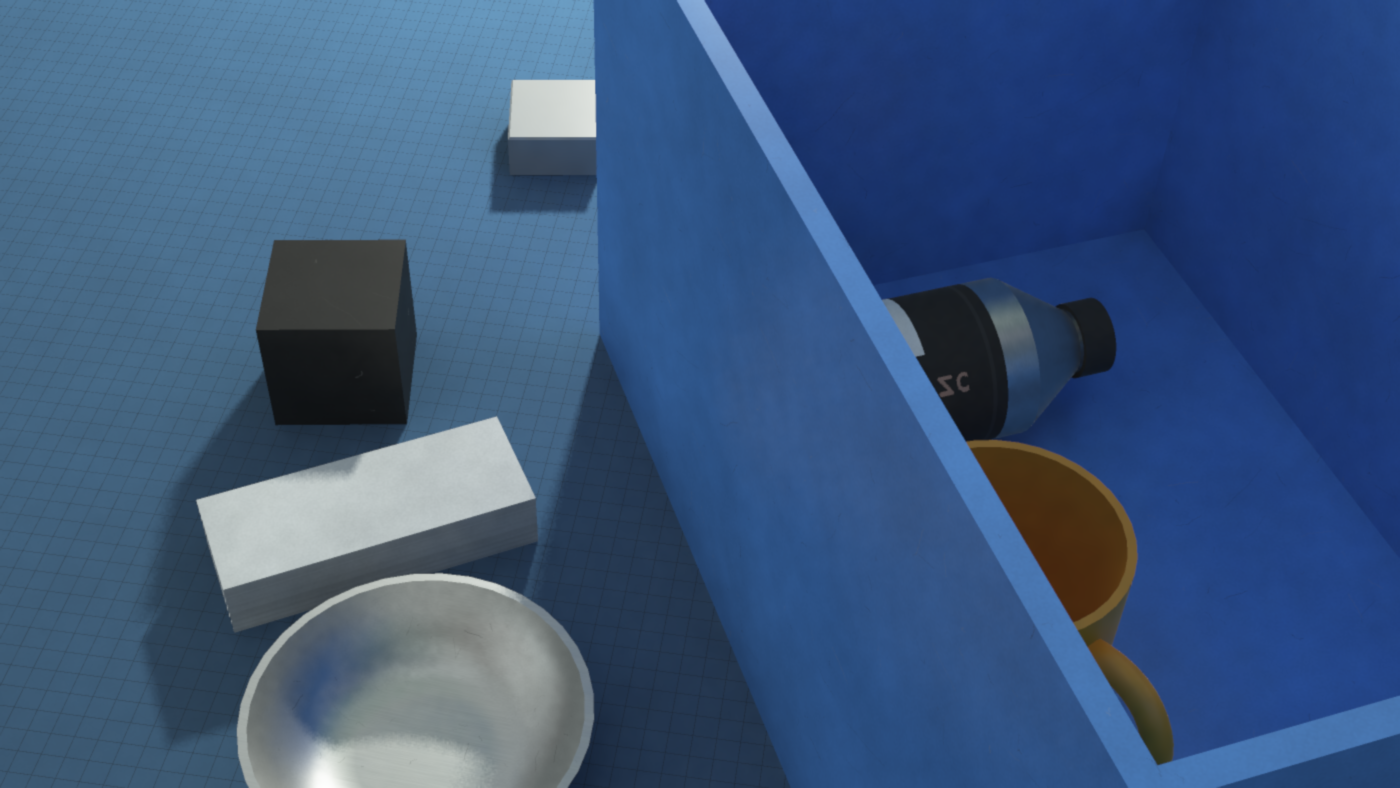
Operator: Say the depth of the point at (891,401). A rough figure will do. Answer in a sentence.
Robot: The camera is 0.42 meters from the point at (891,401).
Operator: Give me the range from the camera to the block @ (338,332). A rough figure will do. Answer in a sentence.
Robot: I'd say 0.67 meters.
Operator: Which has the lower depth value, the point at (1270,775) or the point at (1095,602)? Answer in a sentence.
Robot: The point at (1270,775) sits closer.
